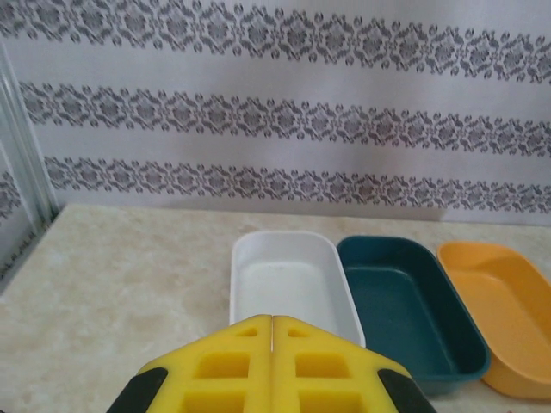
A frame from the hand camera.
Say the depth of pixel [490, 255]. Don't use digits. Fifty-nine centimetres.
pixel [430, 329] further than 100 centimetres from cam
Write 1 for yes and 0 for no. 0
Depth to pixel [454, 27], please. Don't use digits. Fifty-two centimetres.
